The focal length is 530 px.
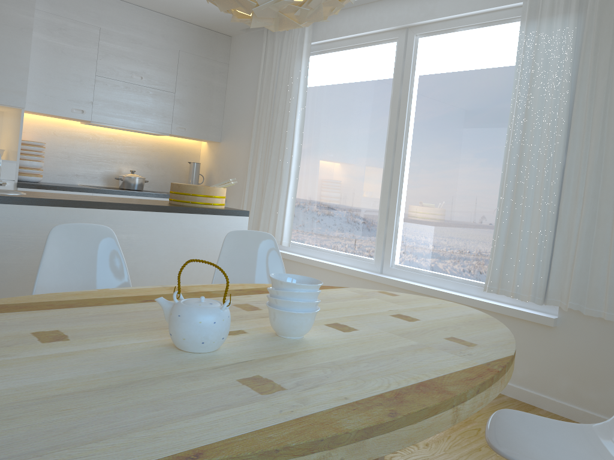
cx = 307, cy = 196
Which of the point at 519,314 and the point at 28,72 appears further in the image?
the point at 28,72

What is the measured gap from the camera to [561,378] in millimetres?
3047

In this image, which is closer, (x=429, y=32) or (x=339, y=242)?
(x=429, y=32)

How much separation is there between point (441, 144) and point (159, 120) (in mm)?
2846

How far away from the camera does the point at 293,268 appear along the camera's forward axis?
188 inches

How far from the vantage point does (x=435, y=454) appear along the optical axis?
240cm

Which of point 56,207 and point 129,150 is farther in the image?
point 129,150

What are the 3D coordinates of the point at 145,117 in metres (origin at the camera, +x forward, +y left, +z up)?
(5.16, 1.57, 0.77)

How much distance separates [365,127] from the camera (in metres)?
4.39

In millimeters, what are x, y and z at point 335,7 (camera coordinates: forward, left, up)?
(1511, -81, 539)

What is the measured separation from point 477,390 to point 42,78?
4.46m

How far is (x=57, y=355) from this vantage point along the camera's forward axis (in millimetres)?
1130

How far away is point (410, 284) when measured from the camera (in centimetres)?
379

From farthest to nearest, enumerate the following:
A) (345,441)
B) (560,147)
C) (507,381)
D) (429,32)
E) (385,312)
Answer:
(429,32) > (560,147) > (385,312) > (507,381) > (345,441)

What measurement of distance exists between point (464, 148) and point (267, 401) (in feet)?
9.95

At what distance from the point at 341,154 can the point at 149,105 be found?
2.00 metres

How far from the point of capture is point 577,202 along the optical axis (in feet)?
9.73

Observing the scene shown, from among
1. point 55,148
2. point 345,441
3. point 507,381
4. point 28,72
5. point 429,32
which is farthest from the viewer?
point 55,148

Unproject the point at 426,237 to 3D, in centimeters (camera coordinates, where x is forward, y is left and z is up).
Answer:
(388, -87, -30)

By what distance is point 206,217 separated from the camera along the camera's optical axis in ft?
11.1

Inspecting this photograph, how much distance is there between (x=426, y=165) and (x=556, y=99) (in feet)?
3.49

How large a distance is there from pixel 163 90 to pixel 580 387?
14.1 ft

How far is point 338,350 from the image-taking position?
4.53 ft
